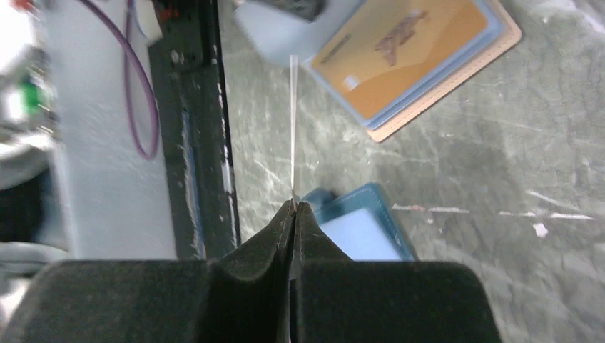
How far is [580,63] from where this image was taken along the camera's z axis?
0.515 ft

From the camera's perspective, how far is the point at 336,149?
247 mm

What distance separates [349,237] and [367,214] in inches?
1.02

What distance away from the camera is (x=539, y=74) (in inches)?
6.57

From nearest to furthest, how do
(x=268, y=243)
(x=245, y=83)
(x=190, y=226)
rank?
(x=268, y=243)
(x=245, y=83)
(x=190, y=226)

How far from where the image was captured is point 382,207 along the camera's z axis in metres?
0.222

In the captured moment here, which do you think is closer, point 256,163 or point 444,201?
point 444,201

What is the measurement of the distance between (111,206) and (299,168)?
15.57 inches

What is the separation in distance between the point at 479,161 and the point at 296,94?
5.84 inches

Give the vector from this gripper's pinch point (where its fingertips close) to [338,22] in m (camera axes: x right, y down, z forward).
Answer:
(0.023, -0.100, 0.021)

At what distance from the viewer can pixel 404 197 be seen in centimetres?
21.9

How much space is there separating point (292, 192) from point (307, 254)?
0.196 meters

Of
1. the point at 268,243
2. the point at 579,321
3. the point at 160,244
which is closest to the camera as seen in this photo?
the point at 268,243

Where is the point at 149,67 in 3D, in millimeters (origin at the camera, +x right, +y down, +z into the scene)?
(-199, -129, 386)

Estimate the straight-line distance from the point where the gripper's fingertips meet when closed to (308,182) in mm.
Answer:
118

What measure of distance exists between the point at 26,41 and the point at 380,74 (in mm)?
814

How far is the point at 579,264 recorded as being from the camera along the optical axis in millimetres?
166

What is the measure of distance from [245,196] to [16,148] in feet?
3.117

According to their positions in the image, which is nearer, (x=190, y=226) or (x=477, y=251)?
(x=477, y=251)

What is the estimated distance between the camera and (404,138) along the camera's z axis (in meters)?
0.214

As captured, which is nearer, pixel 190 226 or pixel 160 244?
pixel 190 226

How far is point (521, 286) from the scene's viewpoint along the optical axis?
0.184m

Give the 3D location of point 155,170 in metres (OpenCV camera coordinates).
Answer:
(-0.202, 0.001, 0.408)

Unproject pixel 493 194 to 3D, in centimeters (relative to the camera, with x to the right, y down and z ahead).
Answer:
(11.2, 1.5, 18.7)

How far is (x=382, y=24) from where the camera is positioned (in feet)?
0.598

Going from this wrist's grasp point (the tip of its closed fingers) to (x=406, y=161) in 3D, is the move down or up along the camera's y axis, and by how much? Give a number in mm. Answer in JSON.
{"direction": "up", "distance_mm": 24}

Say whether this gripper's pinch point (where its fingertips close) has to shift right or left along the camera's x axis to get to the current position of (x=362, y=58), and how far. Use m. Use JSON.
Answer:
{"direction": "right", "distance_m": 0.040}
